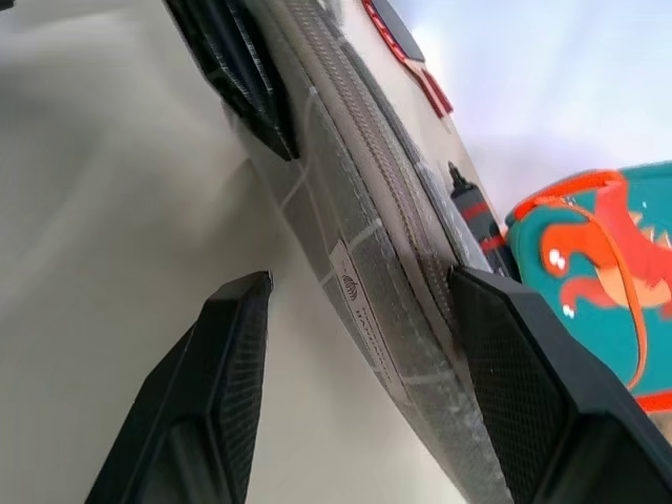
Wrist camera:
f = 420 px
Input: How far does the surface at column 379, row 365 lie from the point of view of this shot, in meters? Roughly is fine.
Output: 0.11 meters
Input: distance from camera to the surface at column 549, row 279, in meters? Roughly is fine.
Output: 0.41 meters
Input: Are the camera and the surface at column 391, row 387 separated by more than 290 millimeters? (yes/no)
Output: no
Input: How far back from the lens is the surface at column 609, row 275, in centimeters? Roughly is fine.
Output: 40 centimeters
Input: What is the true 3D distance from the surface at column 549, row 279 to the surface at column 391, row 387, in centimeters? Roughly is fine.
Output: 36 centimeters
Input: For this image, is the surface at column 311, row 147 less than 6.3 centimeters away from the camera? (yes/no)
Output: no
